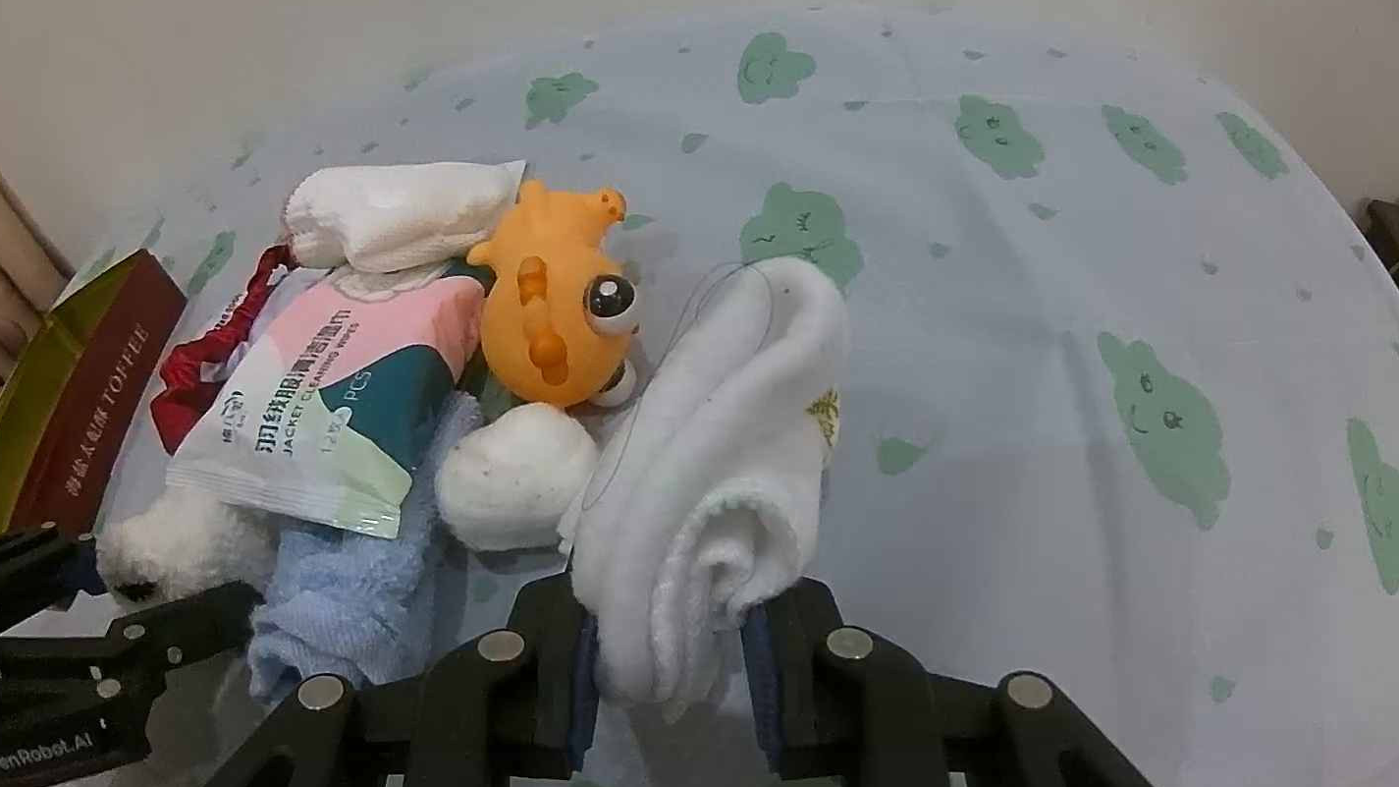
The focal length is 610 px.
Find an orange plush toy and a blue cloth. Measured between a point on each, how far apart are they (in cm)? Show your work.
Orange plush toy: at (560, 316), depth: about 14.8 cm
Blue cloth: at (347, 605), depth: about 10.8 cm
Offset in the image plane: about 7.5 cm
Depth offset = 14.8 - 10.8 = 4.0 cm
Straight-line distance = sqrt(offset in the image plane^2 + depth offset^2) = sqrt(7.5^2 + 4.0^2) = 8.5 cm
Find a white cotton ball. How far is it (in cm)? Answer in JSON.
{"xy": [506, 485], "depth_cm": 13.5}
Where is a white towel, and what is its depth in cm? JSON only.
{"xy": [385, 219], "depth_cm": 18.3}
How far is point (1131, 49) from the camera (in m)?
0.270
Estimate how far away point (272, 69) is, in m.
0.377
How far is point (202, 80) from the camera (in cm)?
37.5
